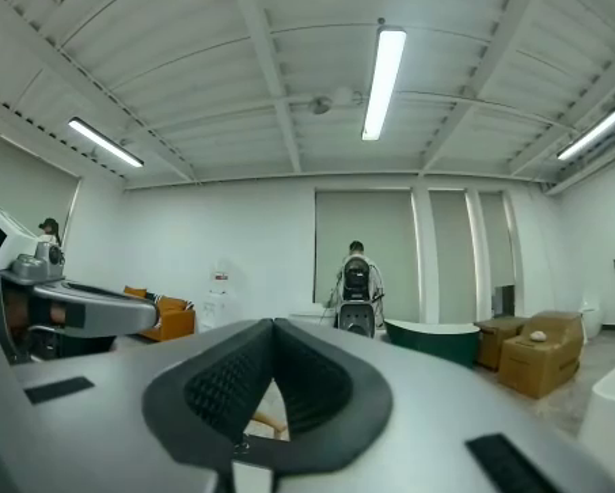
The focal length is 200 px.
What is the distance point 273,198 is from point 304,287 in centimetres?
141.1

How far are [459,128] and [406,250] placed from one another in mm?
1752

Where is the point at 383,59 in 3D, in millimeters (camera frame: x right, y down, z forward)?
(552, -1206, 1008)

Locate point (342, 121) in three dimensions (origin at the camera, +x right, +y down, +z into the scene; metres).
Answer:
(0.434, -1.396, 2.068)

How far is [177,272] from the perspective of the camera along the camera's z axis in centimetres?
297.9

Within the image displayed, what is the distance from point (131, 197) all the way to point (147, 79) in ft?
10.18

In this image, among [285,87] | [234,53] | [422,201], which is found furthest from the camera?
[422,201]

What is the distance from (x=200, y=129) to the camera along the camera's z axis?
6.758 ft

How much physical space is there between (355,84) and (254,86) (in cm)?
94.8

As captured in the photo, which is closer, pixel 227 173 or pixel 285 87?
pixel 285 87

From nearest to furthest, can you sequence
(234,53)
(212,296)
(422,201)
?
(234,53)
(212,296)
(422,201)

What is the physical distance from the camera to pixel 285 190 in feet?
10.15

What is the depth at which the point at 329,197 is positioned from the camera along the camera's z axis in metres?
3.13

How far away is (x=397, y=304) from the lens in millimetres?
2837

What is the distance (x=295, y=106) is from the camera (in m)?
1.82

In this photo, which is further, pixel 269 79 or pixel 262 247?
pixel 262 247

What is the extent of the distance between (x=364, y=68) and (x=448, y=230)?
257.8 cm

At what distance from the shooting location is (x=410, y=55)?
1189mm

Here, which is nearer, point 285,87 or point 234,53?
point 234,53

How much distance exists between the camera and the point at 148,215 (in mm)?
3183

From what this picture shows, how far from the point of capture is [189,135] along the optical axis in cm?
214.4

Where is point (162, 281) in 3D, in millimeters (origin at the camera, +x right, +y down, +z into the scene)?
(-2437, 668, 2973)

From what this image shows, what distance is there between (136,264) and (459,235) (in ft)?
18.13
